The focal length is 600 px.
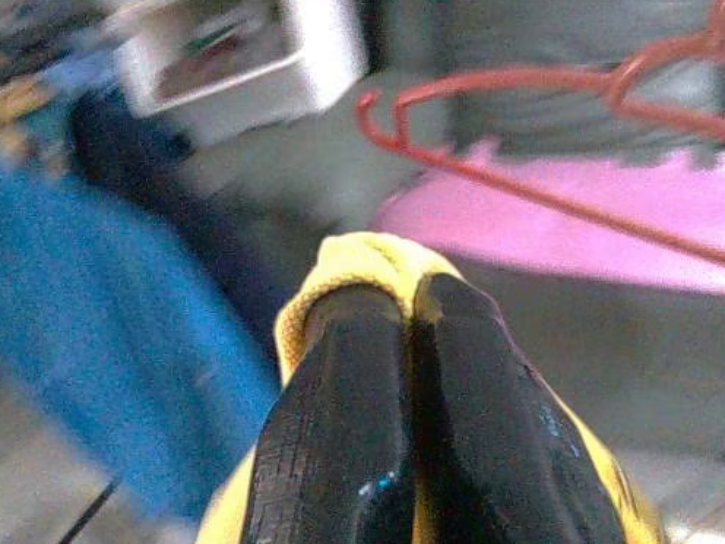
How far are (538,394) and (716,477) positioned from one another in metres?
1.076

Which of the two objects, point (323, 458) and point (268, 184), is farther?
point (268, 184)

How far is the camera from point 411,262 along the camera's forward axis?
94 mm

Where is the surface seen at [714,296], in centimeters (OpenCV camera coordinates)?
(41.9, 2.9, 70.5)

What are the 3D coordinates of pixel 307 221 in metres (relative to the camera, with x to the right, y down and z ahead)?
(-0.083, -0.076, 0.890)

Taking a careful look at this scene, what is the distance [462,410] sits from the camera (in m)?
0.063

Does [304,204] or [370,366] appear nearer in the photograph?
[370,366]

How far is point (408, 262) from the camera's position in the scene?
9.4 centimetres

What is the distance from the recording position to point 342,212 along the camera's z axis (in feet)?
2.910

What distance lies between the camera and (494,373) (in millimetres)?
67

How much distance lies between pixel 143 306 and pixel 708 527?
0.866 m

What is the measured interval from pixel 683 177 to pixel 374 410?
1.026 m

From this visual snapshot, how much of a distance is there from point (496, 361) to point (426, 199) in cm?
91.7

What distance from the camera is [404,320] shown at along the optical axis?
87mm

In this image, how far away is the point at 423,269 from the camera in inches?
3.68

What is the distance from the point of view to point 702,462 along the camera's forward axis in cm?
93.1

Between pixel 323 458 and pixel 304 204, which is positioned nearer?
pixel 323 458

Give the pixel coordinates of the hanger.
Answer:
[544,78]
